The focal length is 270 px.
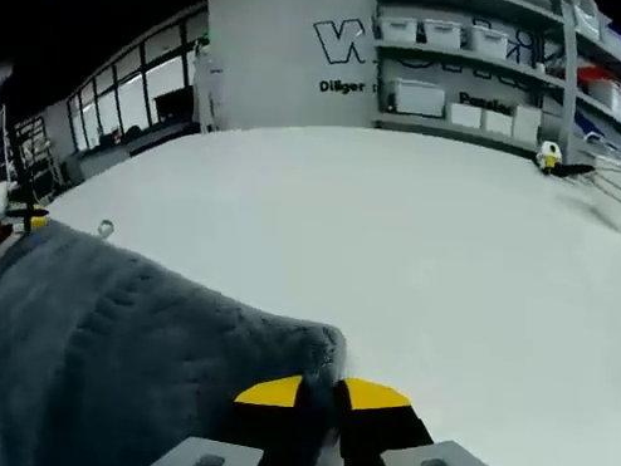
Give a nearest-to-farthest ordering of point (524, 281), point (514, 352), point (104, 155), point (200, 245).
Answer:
point (514, 352) → point (524, 281) → point (200, 245) → point (104, 155)

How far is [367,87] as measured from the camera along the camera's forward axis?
2.156m

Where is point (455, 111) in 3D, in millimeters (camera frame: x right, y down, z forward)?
(1027, -905, 1563)

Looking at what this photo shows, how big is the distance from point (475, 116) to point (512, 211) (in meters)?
1.752

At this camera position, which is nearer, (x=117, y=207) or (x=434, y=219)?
(x=434, y=219)

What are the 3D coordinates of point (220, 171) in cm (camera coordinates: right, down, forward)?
(-16.5, -11.6, 46.3)

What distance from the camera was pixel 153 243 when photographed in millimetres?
254

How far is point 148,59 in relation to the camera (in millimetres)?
3103

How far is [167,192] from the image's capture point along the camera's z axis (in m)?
0.395

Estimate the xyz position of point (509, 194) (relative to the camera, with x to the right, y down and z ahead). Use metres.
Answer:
(0.326, -0.073, 0.345)

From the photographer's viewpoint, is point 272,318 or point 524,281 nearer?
point 272,318

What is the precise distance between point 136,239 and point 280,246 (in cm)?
18.3

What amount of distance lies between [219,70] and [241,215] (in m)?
2.731

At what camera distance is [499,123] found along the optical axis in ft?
4.911

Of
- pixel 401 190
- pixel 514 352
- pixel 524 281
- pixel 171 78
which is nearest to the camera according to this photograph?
pixel 514 352

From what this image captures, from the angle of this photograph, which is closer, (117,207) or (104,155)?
(117,207)

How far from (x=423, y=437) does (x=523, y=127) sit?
230.9 centimetres

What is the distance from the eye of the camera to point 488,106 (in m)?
1.810

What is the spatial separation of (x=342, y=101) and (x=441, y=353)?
8.423 ft

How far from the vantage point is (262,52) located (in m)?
2.192

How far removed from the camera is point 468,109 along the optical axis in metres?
1.522

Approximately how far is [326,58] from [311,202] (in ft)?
8.044

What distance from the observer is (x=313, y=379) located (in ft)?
0.352
